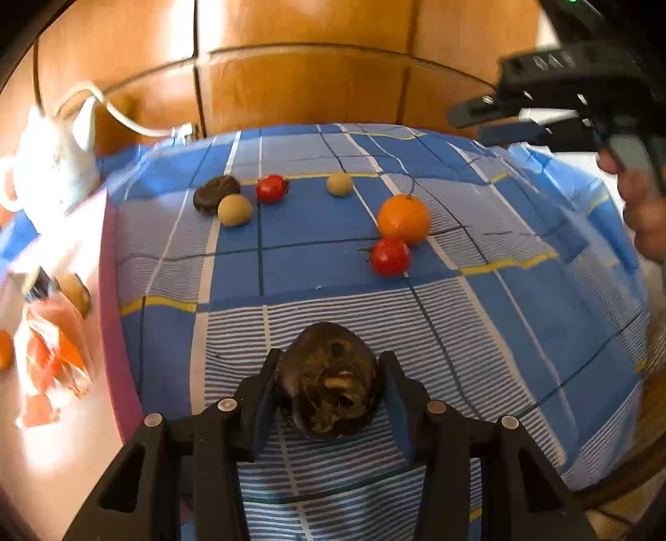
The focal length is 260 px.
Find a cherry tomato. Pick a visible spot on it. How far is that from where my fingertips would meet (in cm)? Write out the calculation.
Where the fingertips would meet: pixel (330, 356), depth: about 13.1 cm
Cherry tomato: pixel (390, 256), depth: about 15.4 cm
Forward = object depth - fingertip depth = 15.4 - 13.1 = 2.3 cm
Right of the fingertips: about 3.7 cm
Down from the fingertips: about -5.5 cm
Total distance = sqrt(forward^2 + right^2 + down^2) = sqrt(2.3^2 + 3.7^2 + (-5.5)^2) = 7.0 cm
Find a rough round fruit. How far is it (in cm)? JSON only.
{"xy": [329, 381], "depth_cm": 8.9}
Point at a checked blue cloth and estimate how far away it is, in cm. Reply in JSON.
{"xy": [520, 333], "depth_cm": 13.8}
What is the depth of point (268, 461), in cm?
8.7
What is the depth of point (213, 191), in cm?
19.1
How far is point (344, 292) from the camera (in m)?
0.16
